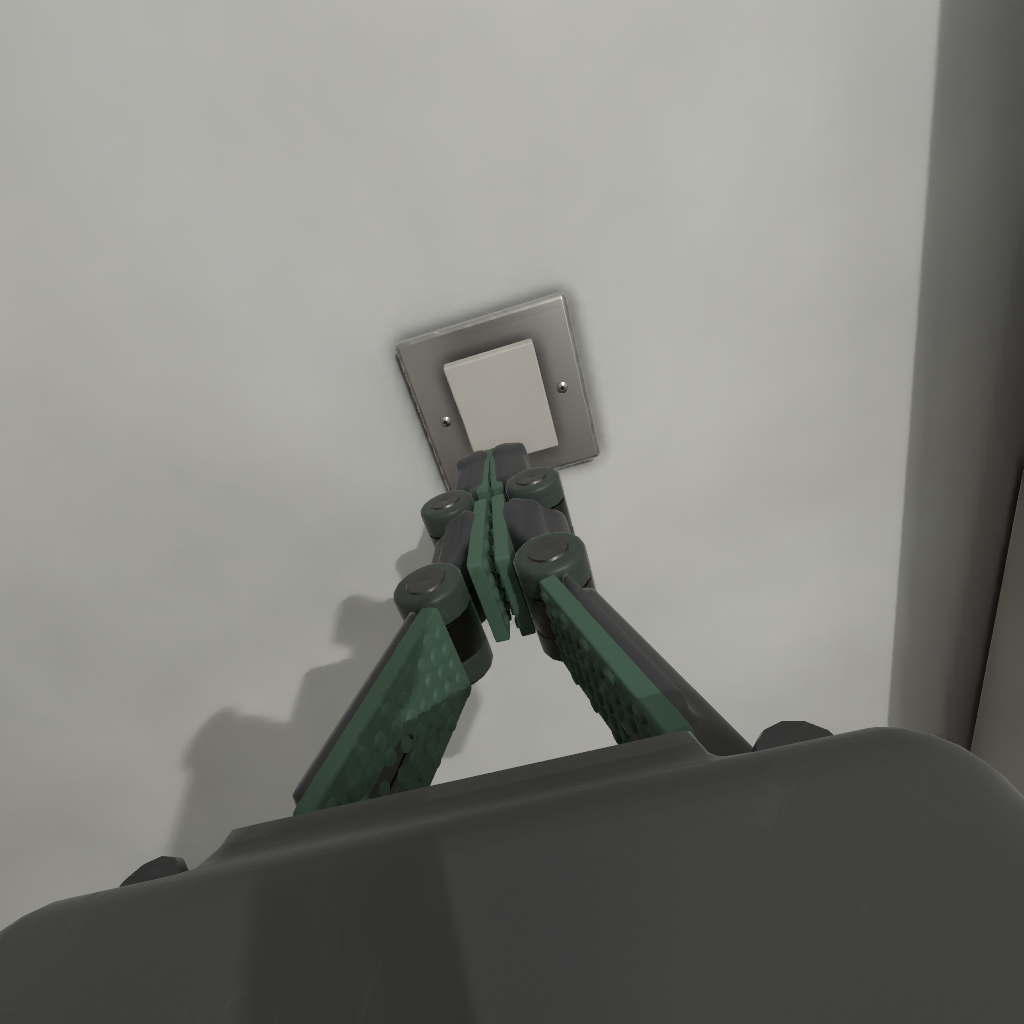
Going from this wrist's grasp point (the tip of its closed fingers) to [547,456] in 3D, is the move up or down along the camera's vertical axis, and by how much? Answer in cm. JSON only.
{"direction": "up", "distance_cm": 2.6}

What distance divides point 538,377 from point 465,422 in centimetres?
4.3

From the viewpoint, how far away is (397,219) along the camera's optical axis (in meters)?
0.231

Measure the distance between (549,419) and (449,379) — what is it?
0.177 ft

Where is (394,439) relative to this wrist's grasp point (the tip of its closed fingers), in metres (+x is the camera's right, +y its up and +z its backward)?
(-0.060, 0.035, -0.107)

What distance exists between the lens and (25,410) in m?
0.262

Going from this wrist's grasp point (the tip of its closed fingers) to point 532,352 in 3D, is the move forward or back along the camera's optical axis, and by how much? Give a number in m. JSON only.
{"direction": "forward", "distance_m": 0.071}

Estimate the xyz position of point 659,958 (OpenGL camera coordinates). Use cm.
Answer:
(0.9, -2.8, -3.2)

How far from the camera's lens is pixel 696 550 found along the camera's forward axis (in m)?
0.317

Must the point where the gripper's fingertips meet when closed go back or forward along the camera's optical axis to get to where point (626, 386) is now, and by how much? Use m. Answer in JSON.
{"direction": "forward", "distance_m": 0.099}

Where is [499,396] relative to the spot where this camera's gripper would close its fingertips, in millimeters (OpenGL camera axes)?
(-2, 53, -83)

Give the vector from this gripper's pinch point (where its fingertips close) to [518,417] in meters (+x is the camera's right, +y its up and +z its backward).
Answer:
(0.007, 0.044, -0.089)

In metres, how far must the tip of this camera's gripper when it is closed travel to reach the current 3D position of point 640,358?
0.138

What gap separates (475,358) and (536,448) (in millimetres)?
56

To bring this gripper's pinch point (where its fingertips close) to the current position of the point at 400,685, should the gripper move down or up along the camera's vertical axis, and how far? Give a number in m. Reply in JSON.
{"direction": "down", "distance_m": 0.035}

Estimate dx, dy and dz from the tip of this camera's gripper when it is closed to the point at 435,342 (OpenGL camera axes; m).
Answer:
(-0.033, 0.078, -0.076)

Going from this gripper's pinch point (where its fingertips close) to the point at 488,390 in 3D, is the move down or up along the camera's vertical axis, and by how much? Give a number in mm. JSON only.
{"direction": "up", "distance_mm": 55}

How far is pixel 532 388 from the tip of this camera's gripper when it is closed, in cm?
10.0

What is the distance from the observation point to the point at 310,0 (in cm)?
19.7

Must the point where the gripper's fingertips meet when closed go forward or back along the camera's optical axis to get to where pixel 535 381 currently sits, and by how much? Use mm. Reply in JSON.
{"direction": "forward", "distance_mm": 80}
